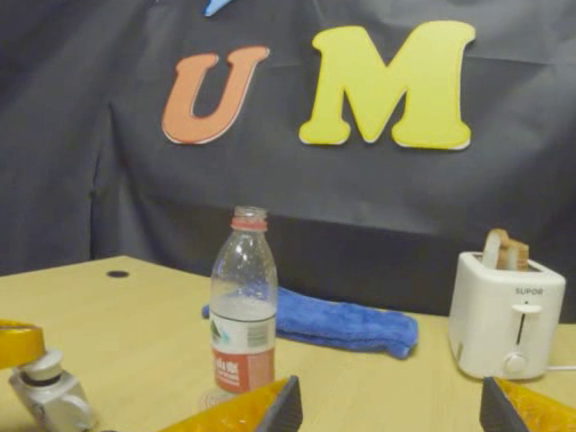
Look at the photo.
The distance separating the surface at (487, 41) and the surface at (526, 145) is roughly 11 in.
The distance separating the surface at (345, 394) and the surface at (273, 103) is roughly 28 in.
The distance separating the surface at (570, 292) and the surface at (398, 101) is roughly 21 in.
Looking through the camera, the surface at (526, 145) is about 21 in away.
The distance between the lens and the surface at (487, 41) is 23 in.
The depth gap between the surface at (345, 394) and the farther surface at (570, 292) is 4 in.
The difference in camera distance, the surface at (273, 103) minus the surface at (398, 101), is 7 in.
The distance between the lens and the surface at (570, 110) is 19 in.
